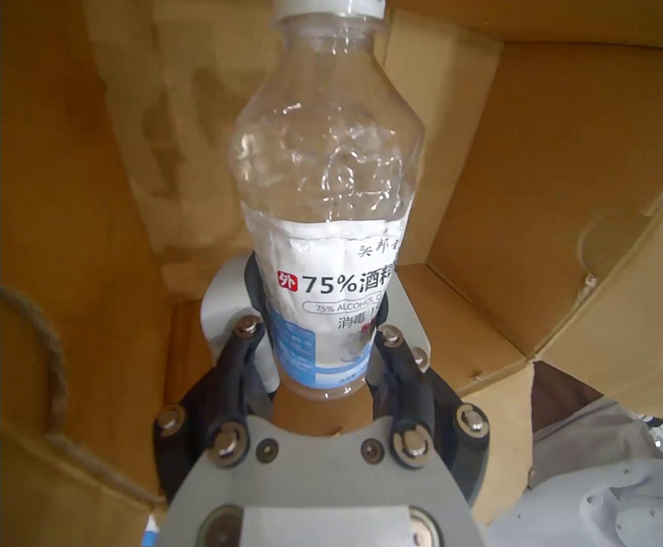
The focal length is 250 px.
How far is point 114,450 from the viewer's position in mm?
95

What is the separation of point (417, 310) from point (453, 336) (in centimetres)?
4.1

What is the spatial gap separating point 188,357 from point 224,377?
132 mm

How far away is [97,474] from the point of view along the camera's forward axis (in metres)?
0.083

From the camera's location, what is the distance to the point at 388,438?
0.198 feet

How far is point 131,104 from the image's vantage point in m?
0.138

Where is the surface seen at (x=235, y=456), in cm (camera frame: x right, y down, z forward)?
(-2.0, 4.2, 5.5)

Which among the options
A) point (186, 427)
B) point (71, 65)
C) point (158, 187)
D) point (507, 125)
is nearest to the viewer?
point (186, 427)

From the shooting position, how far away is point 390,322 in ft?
0.330

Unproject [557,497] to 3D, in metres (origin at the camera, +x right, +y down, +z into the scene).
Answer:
(0.341, 0.322, 0.310)

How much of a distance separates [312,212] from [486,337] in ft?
0.765

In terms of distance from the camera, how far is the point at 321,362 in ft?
0.358

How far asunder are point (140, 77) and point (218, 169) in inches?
2.59

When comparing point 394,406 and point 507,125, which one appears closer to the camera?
point 394,406

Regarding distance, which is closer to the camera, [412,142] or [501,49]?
[412,142]

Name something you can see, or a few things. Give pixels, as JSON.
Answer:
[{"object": "clear plastic bottle", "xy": [327, 198]}]

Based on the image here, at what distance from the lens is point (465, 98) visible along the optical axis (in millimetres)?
205

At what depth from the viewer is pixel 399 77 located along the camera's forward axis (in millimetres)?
179
